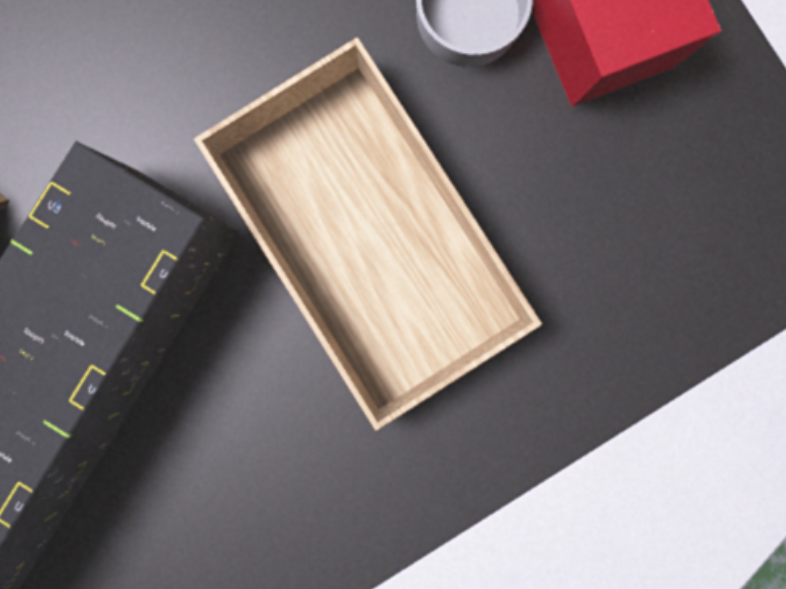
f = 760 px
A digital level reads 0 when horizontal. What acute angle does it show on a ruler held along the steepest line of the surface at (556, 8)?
90 degrees
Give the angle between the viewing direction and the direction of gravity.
1 degree
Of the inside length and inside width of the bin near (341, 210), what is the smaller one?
8 cm
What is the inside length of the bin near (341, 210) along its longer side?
15 cm
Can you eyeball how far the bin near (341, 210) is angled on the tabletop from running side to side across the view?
58 degrees
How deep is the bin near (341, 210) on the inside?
4 cm
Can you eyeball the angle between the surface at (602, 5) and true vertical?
90 degrees
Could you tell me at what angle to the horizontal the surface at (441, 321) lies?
0 degrees
